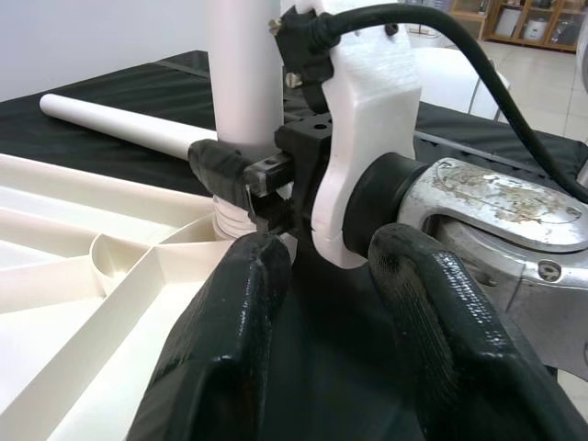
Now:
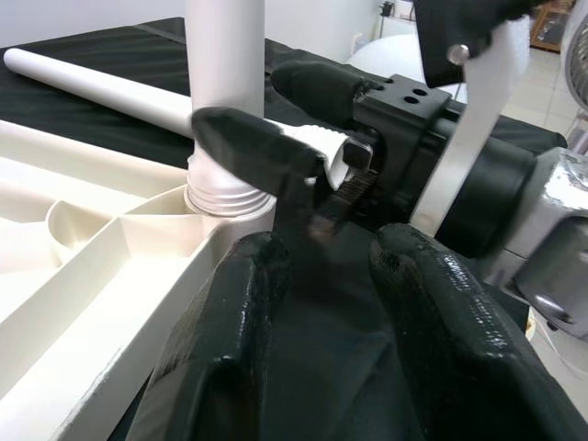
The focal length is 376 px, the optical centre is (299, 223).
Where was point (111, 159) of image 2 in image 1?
[144, 193]
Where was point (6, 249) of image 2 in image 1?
[57, 282]
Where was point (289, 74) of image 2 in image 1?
moved
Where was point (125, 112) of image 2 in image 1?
[152, 146]
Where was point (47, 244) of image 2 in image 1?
[92, 276]
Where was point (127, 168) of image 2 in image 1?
[159, 200]
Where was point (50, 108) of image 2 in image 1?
[84, 148]
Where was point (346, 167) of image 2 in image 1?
moved
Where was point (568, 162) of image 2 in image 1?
moved
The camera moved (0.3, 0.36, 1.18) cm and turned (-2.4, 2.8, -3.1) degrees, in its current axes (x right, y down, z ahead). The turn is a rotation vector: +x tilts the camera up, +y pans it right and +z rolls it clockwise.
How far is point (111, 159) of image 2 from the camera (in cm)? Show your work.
Same point in image 1: (144, 193)
Lens distortion: small
Without the rotation = (144, 193) rotated by (2.4, -2.8, 3.1) degrees = (124, 167)
Shift in x = 124 - 111 = 13 px
Pixels from centre = 124 - 299 = -175 px
Depth = (focal length · move right - pixels from centre · move ahead) / shift = (376 · 0.3 - (-175) · 1.18) / 13 = (112.8 - (-206.5)) / 13 = 319.3 / 13 = 24.6 cm
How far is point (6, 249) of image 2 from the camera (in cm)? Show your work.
Same point in image 1: (57, 282)
Lens distortion: small
Without the rotation = (57, 282) rotated by (2.4, -2.8, 3.1) degrees = (29, 254)
Shift in x = 29 - 6 = 23 px
Pixels from centre = 29 - 299 = -270 px
Depth = (focal length · move right - pixels from centre · move ahead) / shift = (376 · 0.3 - (-270) · 1.18) / 23 = (112.8 - (-318.6)) / 23 = 431.4 / 23 = 18.8 cm
